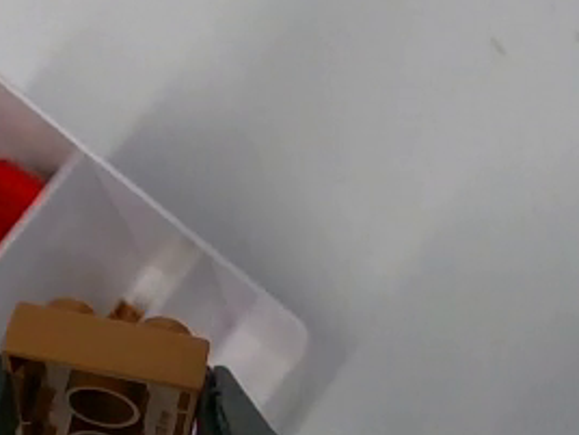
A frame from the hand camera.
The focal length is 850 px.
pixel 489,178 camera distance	15.7 inches
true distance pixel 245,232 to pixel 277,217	0.6 inches
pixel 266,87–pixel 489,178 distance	4.4 inches
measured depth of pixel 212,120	16.5 inches
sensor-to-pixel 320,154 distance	16.1 inches
